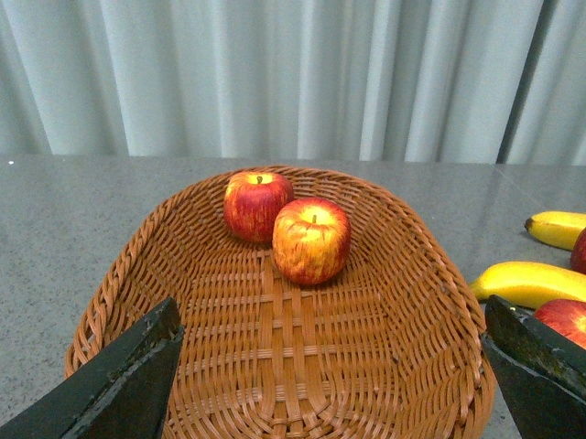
### What's the z-distance of the spot at pixel column 227, row 158 from the camera? Answer in a sentence.
Relative to the camera, the spot at pixel column 227, row 158 sits at a depth of 64.5 cm.

### Depth of the spot at pixel column 327, row 372 from the viewer? Answer in a sentence.
The distance between the lens and the spot at pixel column 327, row 372 is 24.7 cm.

### What is the depth value of the spot at pixel column 428, row 204? Answer in a sentence.
The estimated depth of the spot at pixel column 428, row 204 from the camera is 50.1 cm.

### Say which is nearer to the lens: the spot at pixel column 293, row 403 or the spot at pixel column 20, row 70. Answer in a sentence.
From the camera's viewpoint, the closer of the spot at pixel column 293, row 403 and the spot at pixel column 20, row 70 is the spot at pixel column 293, row 403.

### Please report how much more distance separates the camera from the spot at pixel column 524, row 101 than from the spot at pixel column 111, row 389. Answer in a sentence.
Relative to the camera, the spot at pixel column 524, row 101 is deeper than the spot at pixel column 111, row 389 by 53.3 cm.

### Find the distance between the spot at pixel column 524, row 101 and the spot at pixel column 327, row 372. Reply in plain English.
Straight-line distance, the spot at pixel column 524, row 101 to the spot at pixel column 327, row 372: 59.2 cm.

